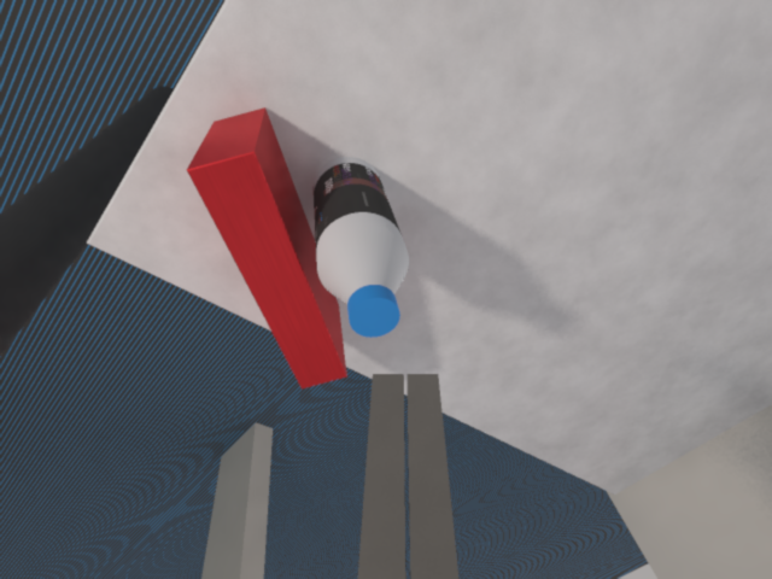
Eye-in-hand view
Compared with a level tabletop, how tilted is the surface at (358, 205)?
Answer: approximately 90°
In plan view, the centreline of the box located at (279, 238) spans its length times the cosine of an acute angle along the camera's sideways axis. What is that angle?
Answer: approximately 78°
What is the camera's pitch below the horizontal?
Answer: approximately 52°
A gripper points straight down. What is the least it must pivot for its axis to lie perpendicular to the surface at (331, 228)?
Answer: approximately 90°
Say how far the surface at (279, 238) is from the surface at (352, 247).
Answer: approximately 6.0 cm
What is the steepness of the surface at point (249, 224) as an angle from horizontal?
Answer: approximately 0°
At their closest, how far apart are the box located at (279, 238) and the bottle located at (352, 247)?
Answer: approximately 1.3 cm
